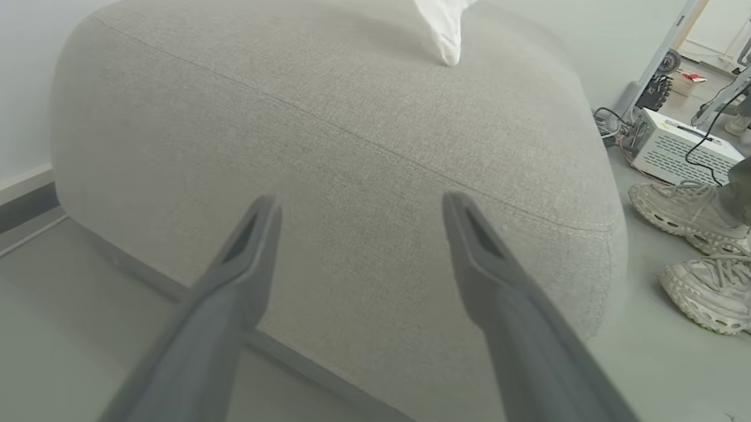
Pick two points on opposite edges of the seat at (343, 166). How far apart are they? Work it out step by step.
Actual span ≈ 51.8 cm
Endpoints: (67, 43), (624, 291)
Span in pixels = sqrt((624 - 67)^2 + (291 - 43)^2) = 610 px
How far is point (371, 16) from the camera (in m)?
0.472
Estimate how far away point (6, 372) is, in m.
0.392
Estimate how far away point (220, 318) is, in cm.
7.1
